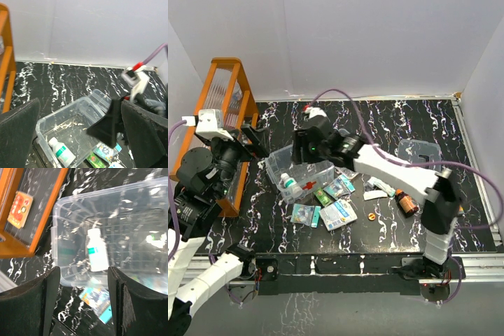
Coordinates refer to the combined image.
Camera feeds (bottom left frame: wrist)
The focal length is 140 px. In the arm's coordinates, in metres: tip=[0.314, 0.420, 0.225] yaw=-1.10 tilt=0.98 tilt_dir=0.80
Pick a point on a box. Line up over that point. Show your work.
Box: pixel (119, 220)
Spot straight below the gripper: (122, 262)
Error right in the picture ≈ -0.006 m
Error up in the picture ≈ 0.101 m
Picture right, in the arm's axes = (cos(yaw), sin(yaw)) = (cos(-1.10), sin(-1.10)) = (0.454, -0.891)
Picture up, in the arm's axes = (-sin(yaw), cos(yaw)) = (0.891, 0.454)
Move = error right × picture right + error up × picture up = -0.006 × (0.454, -0.891) + 0.101 × (0.891, 0.454) = (0.087, 0.051) m
Goal = tip + move = (0.314, 0.420) + (0.087, 0.051) = (0.401, 0.471) m
Distance to move = √(0.087² + 0.051²) = 0.101 m
Lined up to begin with (within 0.02 m)? 0.101 ≥ 0.02, so no
